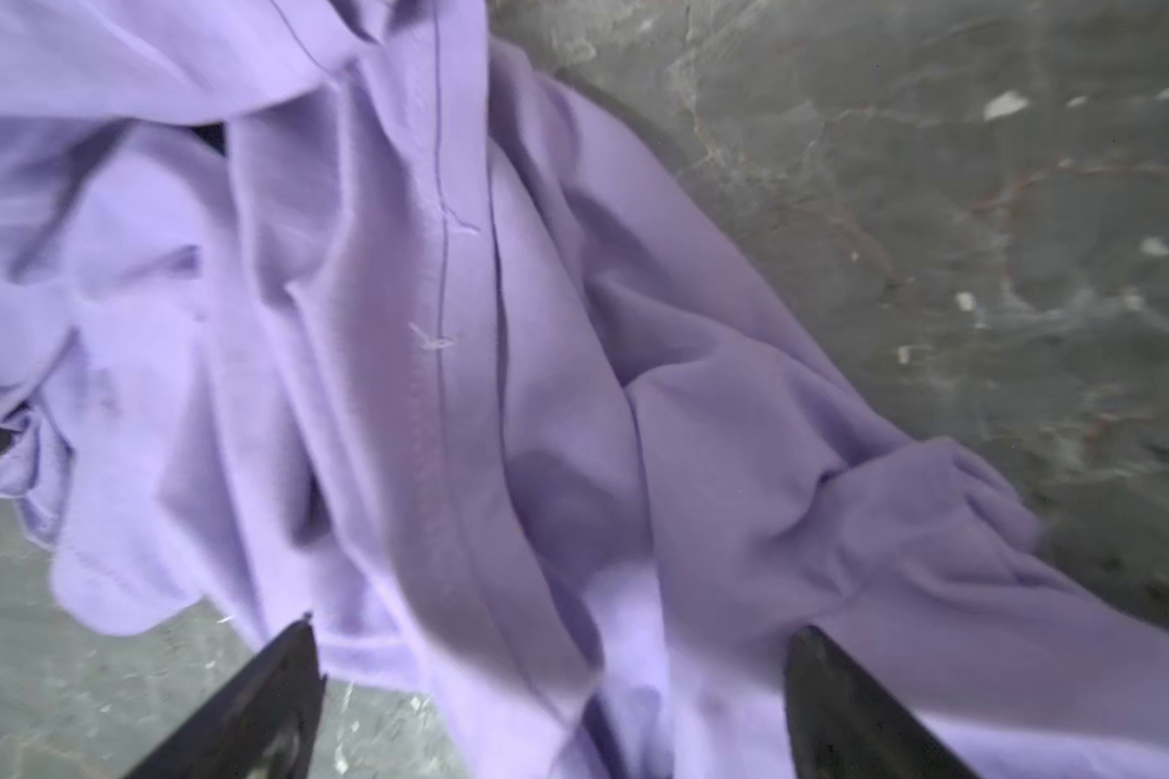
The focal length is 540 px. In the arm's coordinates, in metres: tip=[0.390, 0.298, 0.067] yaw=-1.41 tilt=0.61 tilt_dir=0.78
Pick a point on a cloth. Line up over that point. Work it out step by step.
Cloth: pixel (392, 374)
Spot straight below the gripper: (596, 584)
Error right in the image ≈ -0.040 m
Error up in the image ≈ 0.044 m
Image right, in the arm's axes = (cos(yaw), sin(yaw)) = (cos(-1.41), sin(-1.41)) = (0.160, -0.987)
Image up, in the arm's axes = (-sin(yaw), cos(yaw)) = (0.987, 0.160)
Move = error right × image right + error up × image up = -0.040 × (0.160, -0.987) + 0.044 × (0.987, 0.160) = (0.037, 0.047) m
New position = tip + move = (0.390, 0.298) + (0.037, 0.047) = (0.427, 0.345) m
Distance to move = √(0.037² + 0.047²) = 0.060 m
Lined up already (within 0.02 m)? 0.060 ≥ 0.02, so no
